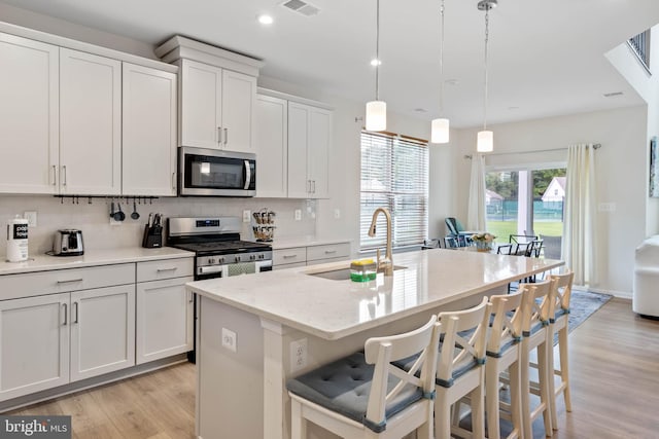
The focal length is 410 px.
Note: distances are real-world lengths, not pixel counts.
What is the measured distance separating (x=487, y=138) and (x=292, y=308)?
2.14 meters

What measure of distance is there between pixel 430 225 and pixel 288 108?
12.2ft

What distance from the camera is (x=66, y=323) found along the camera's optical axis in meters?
2.70

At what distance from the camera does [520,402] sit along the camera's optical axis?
7.18 feet

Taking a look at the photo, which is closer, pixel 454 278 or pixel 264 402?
pixel 264 402

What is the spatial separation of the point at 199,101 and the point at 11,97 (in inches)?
50.6

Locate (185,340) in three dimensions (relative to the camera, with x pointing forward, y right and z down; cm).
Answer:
(329, -116, 98)

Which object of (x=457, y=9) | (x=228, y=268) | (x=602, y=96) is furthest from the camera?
(x=602, y=96)

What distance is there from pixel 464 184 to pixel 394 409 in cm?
662

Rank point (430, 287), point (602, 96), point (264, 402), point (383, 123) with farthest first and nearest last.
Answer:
point (602, 96) → point (383, 123) → point (430, 287) → point (264, 402)

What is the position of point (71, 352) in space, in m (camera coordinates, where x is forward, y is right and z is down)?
(2.73, -1.72, 0.89)

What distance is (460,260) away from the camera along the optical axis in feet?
9.89

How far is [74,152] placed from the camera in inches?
116

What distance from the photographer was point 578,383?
309 centimetres

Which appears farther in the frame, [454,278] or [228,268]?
[228,268]

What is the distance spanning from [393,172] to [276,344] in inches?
194

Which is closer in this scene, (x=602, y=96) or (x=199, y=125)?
(x=199, y=125)

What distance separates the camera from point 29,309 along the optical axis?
2551mm

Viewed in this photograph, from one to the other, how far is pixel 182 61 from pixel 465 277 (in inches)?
111

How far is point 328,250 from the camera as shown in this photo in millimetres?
4398

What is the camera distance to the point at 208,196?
377cm

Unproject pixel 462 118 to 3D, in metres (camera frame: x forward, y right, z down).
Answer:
(6.60, 2.16, -1.63)

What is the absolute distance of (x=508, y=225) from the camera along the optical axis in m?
7.16
